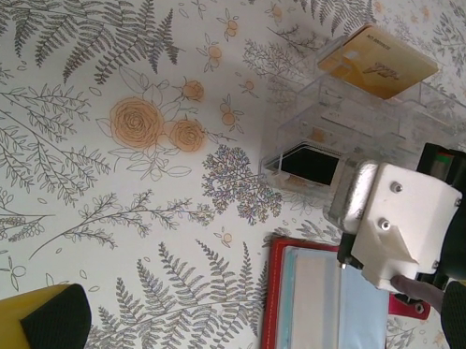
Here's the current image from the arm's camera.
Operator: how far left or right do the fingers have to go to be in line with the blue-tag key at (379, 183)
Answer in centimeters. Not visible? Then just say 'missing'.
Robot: missing
